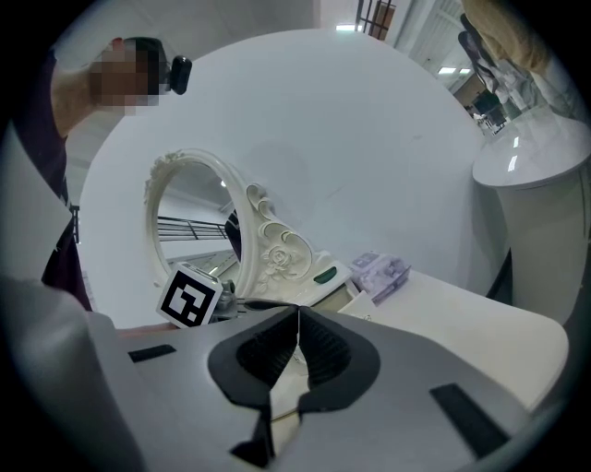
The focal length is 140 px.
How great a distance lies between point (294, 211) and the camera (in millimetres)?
425

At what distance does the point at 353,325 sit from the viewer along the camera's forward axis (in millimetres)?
73

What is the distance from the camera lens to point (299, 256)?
38.9cm

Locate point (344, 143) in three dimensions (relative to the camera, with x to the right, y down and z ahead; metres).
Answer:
(0.159, -0.328, 0.414)

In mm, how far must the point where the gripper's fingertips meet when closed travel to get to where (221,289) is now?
86

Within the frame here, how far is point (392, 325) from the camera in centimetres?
17.6

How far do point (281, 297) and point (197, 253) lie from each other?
4.083 metres

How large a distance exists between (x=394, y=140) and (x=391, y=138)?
0.013m

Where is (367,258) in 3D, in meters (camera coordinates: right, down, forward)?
(0.165, 0.048, 0.311)

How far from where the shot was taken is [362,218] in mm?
415

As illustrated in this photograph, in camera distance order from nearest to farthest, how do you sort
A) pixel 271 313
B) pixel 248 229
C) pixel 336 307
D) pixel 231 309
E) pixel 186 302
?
pixel 271 313 → pixel 186 302 → pixel 231 309 → pixel 336 307 → pixel 248 229

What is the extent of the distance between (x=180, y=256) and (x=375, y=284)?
13.205ft

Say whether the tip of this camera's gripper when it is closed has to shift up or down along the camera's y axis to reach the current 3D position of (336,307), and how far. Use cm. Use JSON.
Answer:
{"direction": "down", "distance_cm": 9.6}

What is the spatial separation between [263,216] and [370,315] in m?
0.351

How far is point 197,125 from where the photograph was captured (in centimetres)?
41.8

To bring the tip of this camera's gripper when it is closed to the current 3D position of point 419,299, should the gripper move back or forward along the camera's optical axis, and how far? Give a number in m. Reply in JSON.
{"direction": "forward", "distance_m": 0.074}

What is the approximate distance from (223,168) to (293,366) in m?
0.549

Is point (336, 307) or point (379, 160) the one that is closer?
point (336, 307)

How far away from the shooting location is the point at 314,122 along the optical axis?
415mm

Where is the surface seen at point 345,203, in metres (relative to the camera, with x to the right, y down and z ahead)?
(0.148, -0.110, 0.418)

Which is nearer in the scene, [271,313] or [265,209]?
[271,313]

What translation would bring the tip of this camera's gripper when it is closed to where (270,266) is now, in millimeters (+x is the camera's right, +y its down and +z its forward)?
(-77, 31, 293)

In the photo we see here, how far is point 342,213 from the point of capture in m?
0.420

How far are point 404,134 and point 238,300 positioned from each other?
762 mm

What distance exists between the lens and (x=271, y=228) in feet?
1.288

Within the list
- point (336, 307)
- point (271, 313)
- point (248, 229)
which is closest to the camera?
point (271, 313)
